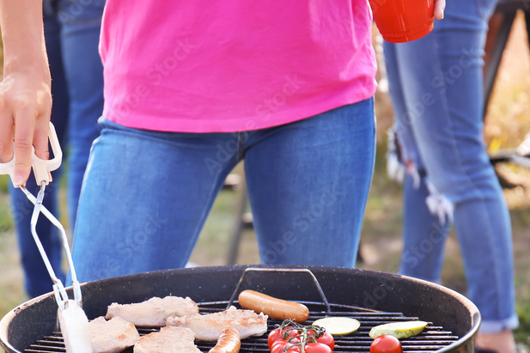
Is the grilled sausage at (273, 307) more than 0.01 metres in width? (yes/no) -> yes
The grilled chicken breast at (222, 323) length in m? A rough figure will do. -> 0.1 metres
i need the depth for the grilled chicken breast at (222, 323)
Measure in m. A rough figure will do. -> 1.4 metres
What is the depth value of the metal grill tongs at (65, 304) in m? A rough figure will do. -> 1.3 metres
